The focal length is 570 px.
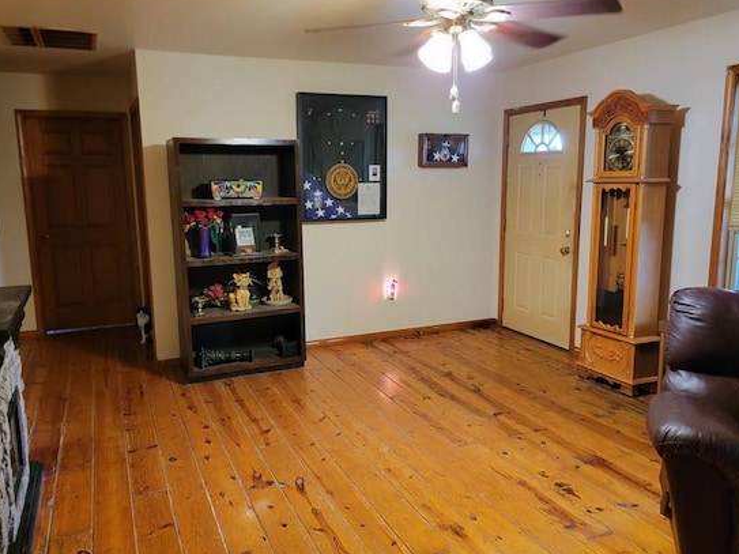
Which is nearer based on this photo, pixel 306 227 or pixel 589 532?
pixel 589 532

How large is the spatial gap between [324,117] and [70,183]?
97.8 inches

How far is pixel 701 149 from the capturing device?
3.65m

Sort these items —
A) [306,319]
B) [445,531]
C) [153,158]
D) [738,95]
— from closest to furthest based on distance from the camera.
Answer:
[445,531] < [738,95] < [153,158] < [306,319]

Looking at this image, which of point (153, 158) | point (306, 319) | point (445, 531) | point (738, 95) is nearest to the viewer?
point (445, 531)

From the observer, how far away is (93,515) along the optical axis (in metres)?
2.47

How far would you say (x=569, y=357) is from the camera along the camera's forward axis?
4647mm

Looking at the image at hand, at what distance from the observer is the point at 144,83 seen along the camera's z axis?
13.2 ft

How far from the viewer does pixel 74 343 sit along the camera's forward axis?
4.98m

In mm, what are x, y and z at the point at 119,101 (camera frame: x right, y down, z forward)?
(-2297, -1610, 5130)

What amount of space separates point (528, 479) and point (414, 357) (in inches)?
77.2

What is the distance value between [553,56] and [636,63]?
28.2 inches

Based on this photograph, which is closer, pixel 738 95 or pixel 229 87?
pixel 738 95

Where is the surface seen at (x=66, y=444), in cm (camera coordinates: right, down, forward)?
(-169, 93, 312)

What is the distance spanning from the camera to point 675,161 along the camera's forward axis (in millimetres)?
3828

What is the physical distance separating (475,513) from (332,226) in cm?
284

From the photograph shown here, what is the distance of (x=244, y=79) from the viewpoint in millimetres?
4333

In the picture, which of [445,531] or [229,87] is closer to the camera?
[445,531]

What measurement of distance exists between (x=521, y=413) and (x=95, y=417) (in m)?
2.63

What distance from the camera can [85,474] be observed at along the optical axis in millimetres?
2807

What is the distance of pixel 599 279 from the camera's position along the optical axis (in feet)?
13.4

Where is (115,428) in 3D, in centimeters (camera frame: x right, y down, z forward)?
(-151, 89, 332)

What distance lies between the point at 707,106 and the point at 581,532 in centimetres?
270
